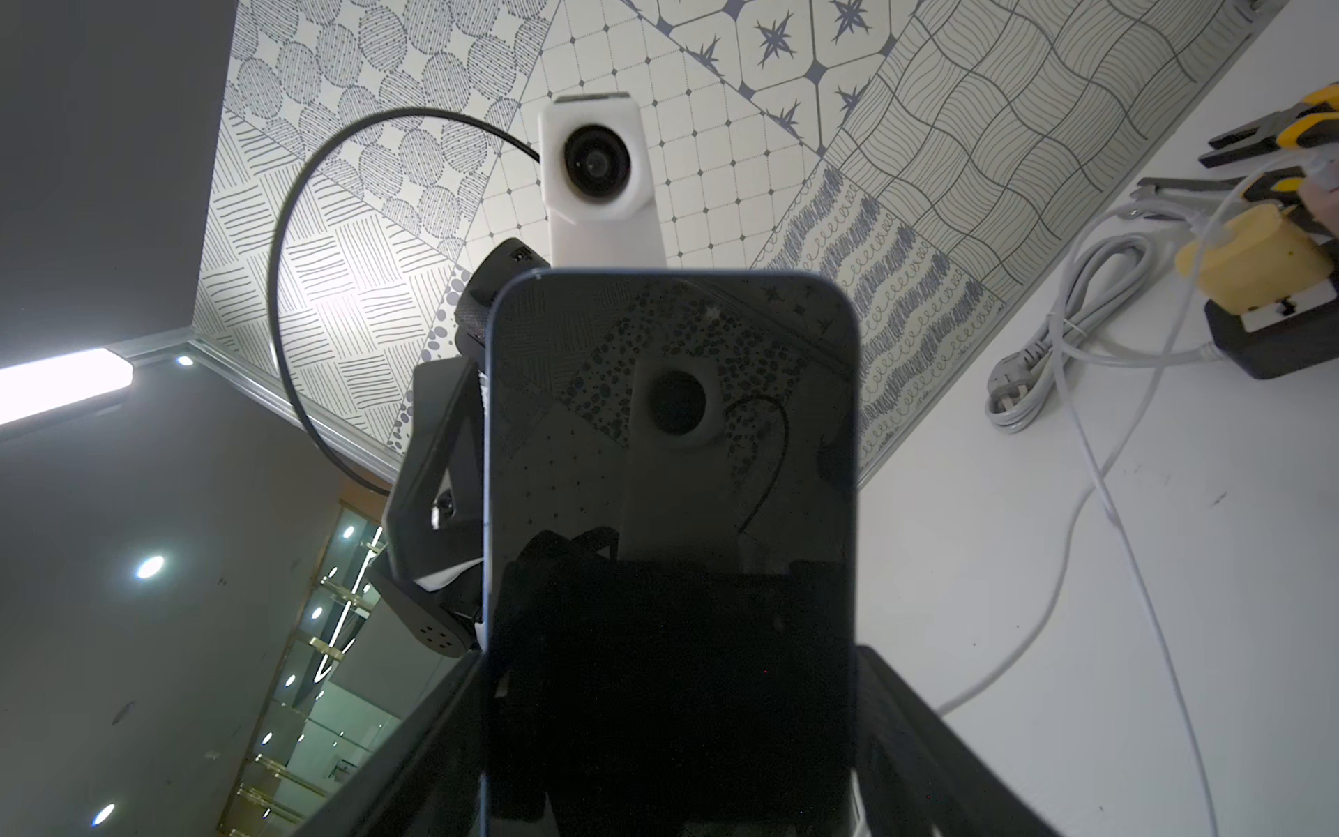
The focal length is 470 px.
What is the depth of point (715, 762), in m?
0.086
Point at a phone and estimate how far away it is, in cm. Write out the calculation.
Position in the image: (671, 402)
Edges: (485, 551), (854, 553)
Size in pixels = √((854 − 485)² + (553 − 551)²) = 369 px
Actual size ≈ 7.0 cm
Distance from the camera = focal length × actual size / size in pixels = 470 × 7.0 / 369 = 8.9 cm
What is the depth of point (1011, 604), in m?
0.350
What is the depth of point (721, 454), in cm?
9.0
